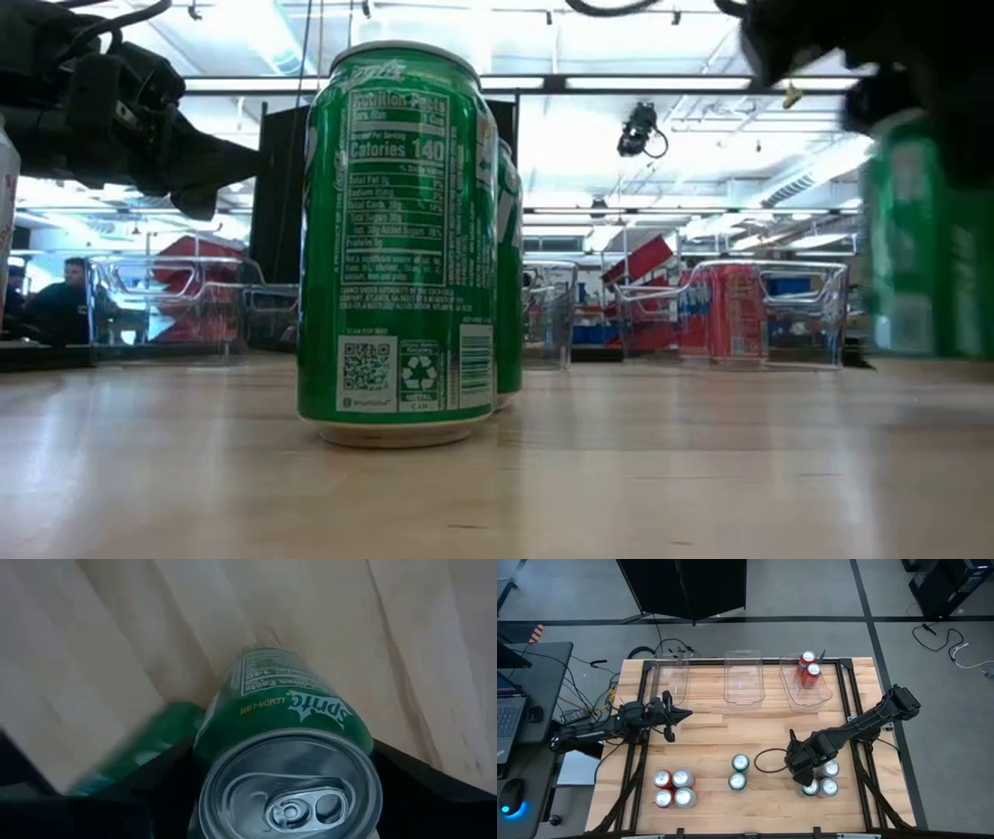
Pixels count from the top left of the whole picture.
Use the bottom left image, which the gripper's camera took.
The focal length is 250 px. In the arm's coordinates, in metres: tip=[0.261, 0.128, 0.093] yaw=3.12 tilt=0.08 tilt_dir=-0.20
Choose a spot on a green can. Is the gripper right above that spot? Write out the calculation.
Green can: pixel (287, 690)
Spot straight below the gripper: (275, 743)
Gap right in the image ≈ 0.002 m
Gap up in the image ≈ 0.031 m
Image right, in the arm's axes = (cos(yaw), sin(yaw)) = (cos(3.12), sin(3.12)) = (-1.000, 0.022)
Image up, in the arm's axes = (-sin(yaw), cos(yaw)) = (-0.022, -1.000)
Move = gap right * image right + gap up * image up = 0.002 * (-1.000, 0.022) + 0.031 * (-0.022, -1.000) = (-0.003, -0.031) m
Goal = tip + move = (0.261, 0.128) + (-0.003, -0.031) = (0.258, 0.097) m
Length of the move = sqrt((-0.003)^2 + (-0.031)^2) = 0.031 m
Lined up (within 0.02 m)? 0.031 >= 0.02, so no
